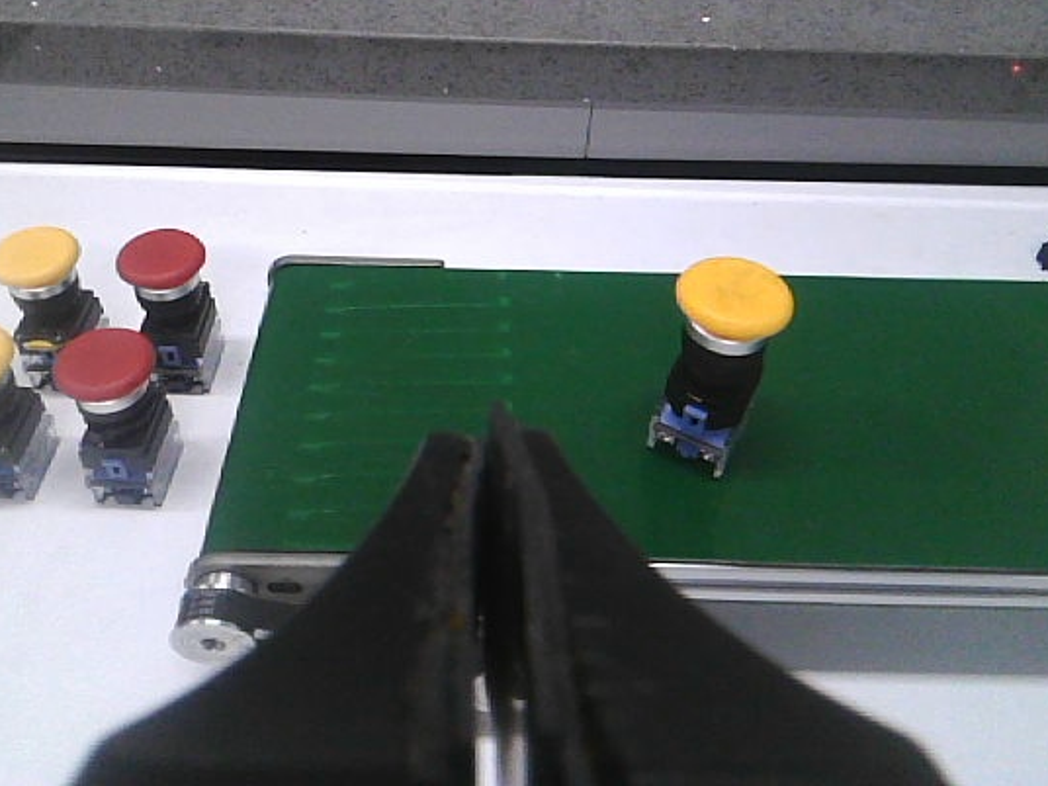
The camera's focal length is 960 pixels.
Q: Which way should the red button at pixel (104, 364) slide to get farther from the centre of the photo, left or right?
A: left
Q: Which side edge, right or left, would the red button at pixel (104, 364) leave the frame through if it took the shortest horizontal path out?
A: left
